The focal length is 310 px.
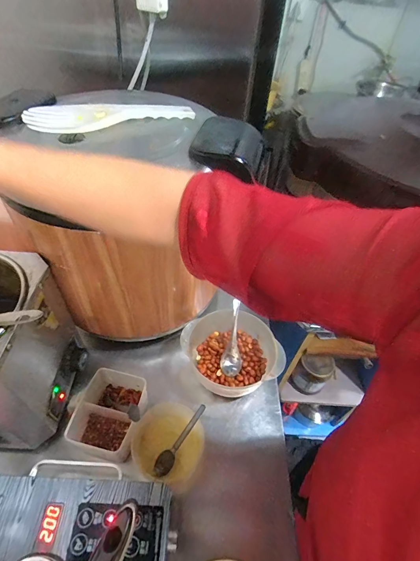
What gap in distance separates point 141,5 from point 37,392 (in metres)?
0.75

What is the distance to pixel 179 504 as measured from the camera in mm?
468

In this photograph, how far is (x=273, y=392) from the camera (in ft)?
1.93

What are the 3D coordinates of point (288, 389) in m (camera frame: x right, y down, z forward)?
(0.272, 0.374, 1.055)

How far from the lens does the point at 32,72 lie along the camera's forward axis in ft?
2.27

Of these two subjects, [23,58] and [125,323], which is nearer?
[125,323]

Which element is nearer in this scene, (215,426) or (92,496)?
(92,496)

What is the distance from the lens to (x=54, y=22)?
65.1 centimetres

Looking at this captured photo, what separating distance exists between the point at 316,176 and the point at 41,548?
0.66m

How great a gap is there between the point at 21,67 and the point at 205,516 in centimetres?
95.2

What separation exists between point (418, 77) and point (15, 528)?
2.88 meters

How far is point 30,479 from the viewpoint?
0.43 metres

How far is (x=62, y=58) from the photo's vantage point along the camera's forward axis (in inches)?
27.53

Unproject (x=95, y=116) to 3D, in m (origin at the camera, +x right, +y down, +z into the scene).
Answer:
(-0.177, -0.255, 0.476)

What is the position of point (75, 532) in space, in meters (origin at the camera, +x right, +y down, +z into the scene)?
(-0.170, 0.319, 0.387)

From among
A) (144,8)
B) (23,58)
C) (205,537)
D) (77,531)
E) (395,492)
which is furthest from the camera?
(23,58)

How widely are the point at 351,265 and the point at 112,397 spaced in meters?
0.47

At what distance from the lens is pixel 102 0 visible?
60.4 centimetres

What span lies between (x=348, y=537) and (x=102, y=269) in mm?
397

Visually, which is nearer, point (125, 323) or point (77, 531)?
point (77, 531)

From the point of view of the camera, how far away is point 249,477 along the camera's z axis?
50.6 centimetres

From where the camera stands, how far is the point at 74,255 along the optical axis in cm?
42.8

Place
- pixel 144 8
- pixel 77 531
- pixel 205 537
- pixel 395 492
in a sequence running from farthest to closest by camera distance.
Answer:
1. pixel 144 8
2. pixel 205 537
3. pixel 77 531
4. pixel 395 492
